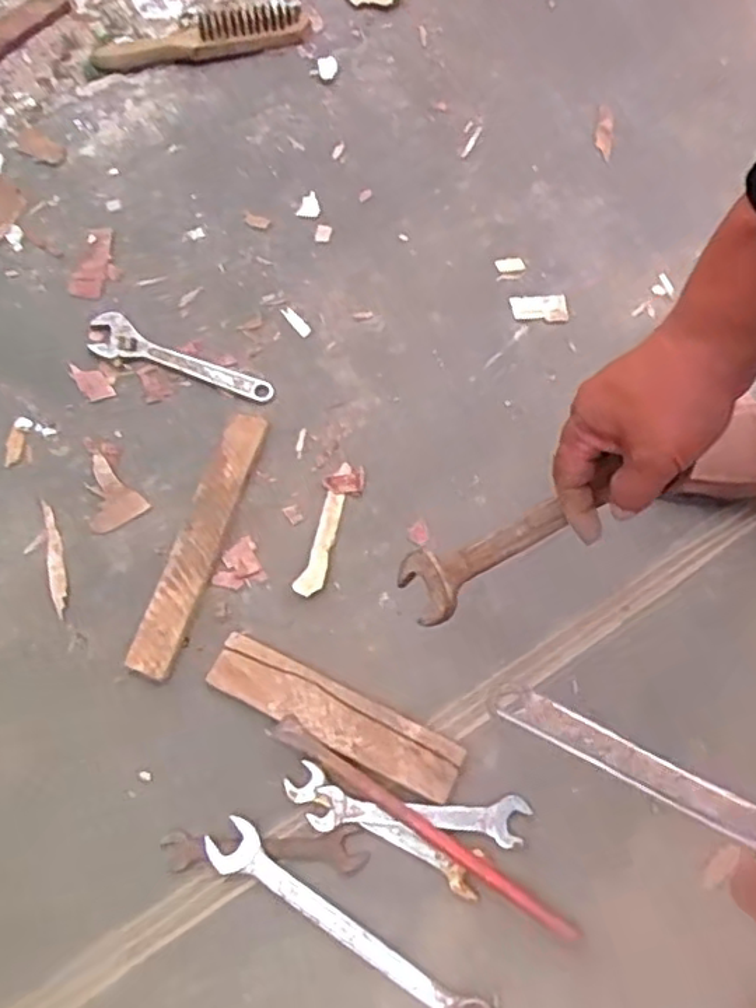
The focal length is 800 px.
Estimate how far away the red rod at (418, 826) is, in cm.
64.1
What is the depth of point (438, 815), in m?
0.64
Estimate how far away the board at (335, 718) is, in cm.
66.4
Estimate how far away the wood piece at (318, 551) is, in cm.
72.0
